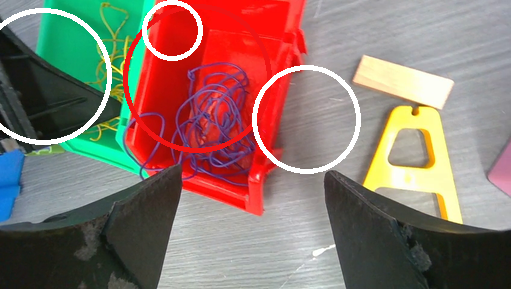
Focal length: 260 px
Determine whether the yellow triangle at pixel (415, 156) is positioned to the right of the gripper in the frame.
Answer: yes
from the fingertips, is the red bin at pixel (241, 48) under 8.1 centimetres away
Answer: no
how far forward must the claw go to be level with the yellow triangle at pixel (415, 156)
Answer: 5.7 centimetres
